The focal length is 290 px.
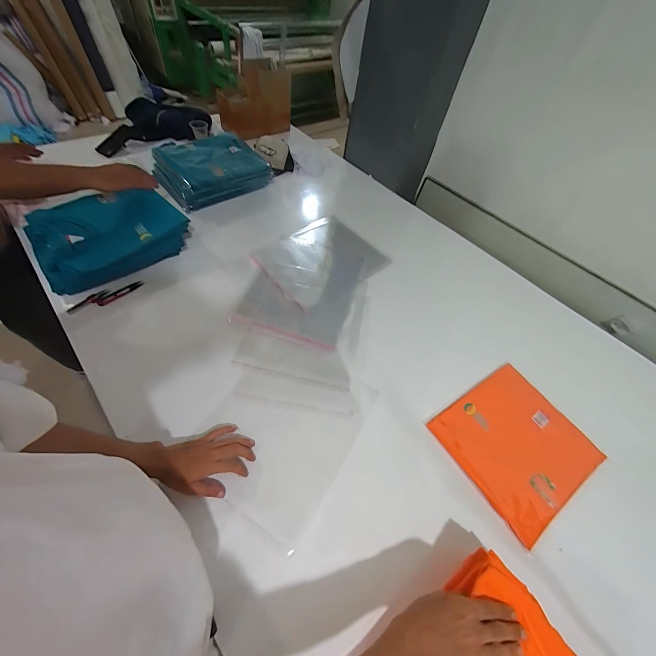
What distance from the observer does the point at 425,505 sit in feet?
1.944

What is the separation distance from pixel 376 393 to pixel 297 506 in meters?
0.308

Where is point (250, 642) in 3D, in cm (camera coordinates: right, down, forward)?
(-12.2, 49.2, 45.6)

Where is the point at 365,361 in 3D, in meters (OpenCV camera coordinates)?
(0.103, 0.091, 0.791)

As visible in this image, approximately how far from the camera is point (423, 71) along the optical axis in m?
1.048

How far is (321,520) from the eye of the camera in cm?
55.4

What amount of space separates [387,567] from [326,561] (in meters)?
0.111

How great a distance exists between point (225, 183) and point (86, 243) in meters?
0.483

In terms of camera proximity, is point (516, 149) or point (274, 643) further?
point (516, 149)

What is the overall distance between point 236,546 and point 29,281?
99.8 cm

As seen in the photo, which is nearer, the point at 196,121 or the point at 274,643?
the point at 274,643

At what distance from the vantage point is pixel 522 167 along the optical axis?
116.7 centimetres

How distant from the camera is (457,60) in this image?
41.03 inches

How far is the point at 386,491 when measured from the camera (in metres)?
0.595

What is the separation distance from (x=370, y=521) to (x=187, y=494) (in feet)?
1.136

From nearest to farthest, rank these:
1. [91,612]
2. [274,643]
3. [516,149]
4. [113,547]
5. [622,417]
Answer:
[91,612] → [113,547] → [274,643] → [622,417] → [516,149]

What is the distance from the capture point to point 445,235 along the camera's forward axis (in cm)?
109.5

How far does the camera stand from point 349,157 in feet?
4.604

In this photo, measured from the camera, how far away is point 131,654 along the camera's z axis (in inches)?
10.71

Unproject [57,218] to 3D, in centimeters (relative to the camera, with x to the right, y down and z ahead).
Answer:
(-76.7, -30.9, 82.6)

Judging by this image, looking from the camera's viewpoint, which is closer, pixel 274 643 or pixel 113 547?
pixel 113 547

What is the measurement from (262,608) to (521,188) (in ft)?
5.238

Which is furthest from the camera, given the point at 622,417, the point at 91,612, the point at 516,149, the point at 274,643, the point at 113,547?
the point at 516,149
